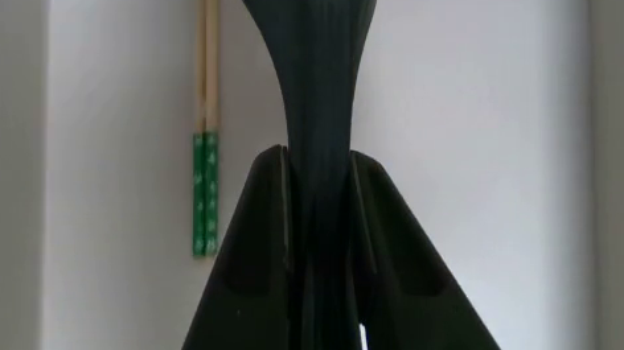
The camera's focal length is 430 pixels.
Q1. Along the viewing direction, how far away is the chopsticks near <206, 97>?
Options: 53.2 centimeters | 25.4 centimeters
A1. 25.4 centimeters

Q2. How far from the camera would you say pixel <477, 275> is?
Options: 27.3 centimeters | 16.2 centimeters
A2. 27.3 centimeters

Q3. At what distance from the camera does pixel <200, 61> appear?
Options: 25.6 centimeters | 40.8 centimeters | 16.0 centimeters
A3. 25.6 centimeters

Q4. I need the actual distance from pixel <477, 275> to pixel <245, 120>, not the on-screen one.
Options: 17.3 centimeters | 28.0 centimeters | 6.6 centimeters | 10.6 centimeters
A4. 17.3 centimeters

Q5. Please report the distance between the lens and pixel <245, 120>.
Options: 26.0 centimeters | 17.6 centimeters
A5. 26.0 centimeters

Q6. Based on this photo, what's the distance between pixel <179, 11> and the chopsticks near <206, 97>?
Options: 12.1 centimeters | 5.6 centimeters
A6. 5.6 centimeters

